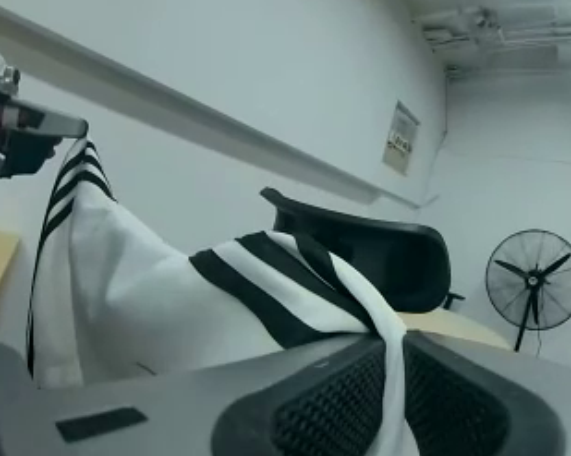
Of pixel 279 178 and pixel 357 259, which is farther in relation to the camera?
pixel 279 178

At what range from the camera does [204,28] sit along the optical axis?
1.136 m

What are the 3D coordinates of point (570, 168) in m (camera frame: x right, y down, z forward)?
(2.326, -0.468, 1.482)

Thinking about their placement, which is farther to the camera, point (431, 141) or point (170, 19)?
point (431, 141)

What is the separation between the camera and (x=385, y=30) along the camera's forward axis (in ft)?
5.713

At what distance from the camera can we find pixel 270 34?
1307 mm

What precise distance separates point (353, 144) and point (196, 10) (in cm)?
121.7

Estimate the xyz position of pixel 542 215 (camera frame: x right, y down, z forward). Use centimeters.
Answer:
(210.6, -6.0, 167.2)

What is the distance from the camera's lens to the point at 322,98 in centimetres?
159.6

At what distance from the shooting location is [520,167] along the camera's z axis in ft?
6.052

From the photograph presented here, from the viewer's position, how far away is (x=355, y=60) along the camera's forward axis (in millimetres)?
1654

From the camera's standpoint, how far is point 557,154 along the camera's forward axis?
1575 millimetres

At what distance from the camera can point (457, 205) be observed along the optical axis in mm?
2300

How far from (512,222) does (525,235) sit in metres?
0.364

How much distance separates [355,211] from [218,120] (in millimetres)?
1244

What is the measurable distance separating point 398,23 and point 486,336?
2.380m

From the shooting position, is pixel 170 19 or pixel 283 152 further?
pixel 283 152

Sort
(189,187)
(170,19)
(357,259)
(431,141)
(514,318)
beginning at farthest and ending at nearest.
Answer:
(431,141)
(514,318)
(189,187)
(170,19)
(357,259)

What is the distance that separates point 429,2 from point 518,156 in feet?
5.368

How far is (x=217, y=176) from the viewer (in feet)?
5.004

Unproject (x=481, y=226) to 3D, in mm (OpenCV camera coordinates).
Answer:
(1731, 19, 2099)

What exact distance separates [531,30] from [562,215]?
5.497 ft

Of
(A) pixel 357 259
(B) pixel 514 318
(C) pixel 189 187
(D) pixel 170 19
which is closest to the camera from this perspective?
(A) pixel 357 259
